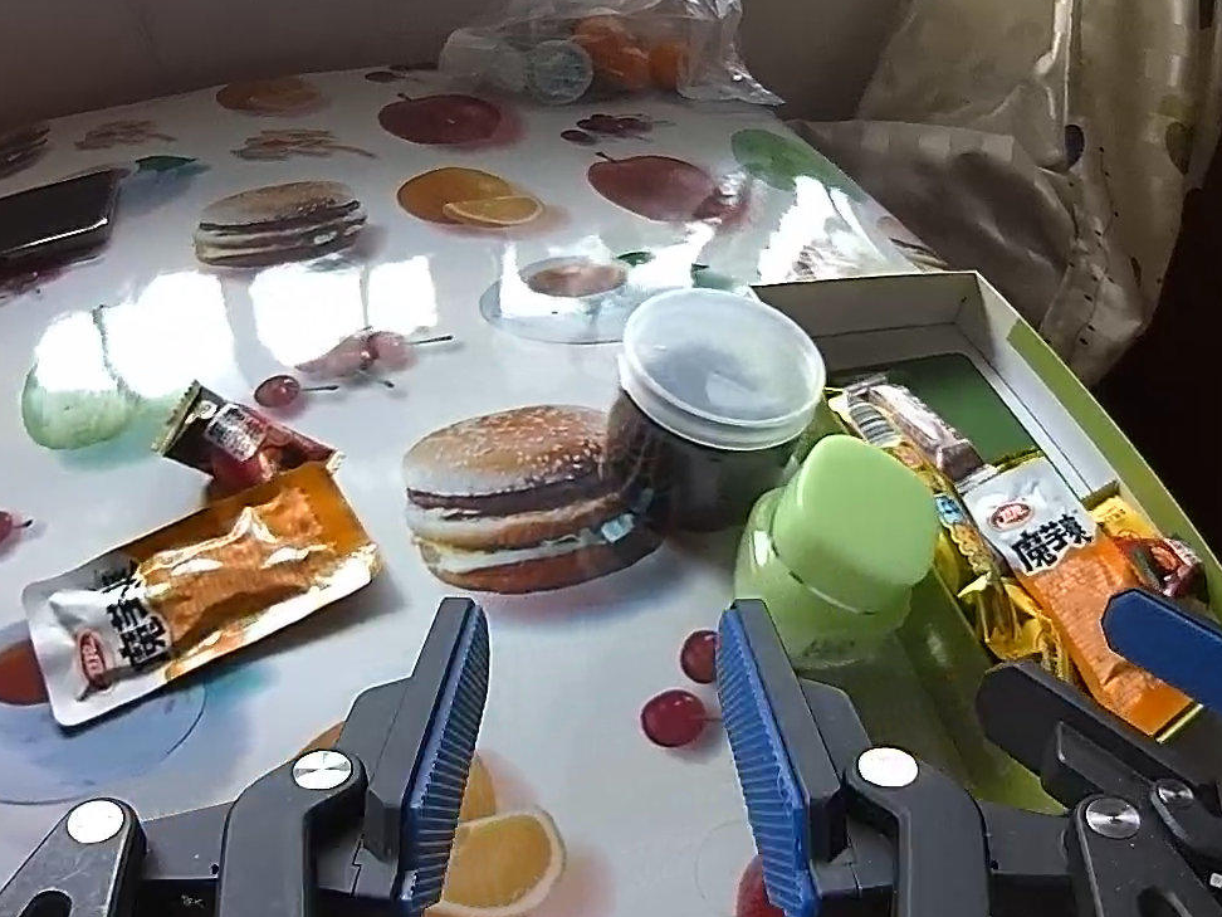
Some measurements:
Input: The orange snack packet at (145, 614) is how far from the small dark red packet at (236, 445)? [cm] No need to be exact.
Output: ~7 centimeters
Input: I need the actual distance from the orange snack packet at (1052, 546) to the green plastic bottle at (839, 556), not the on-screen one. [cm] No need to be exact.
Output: ~12 centimeters
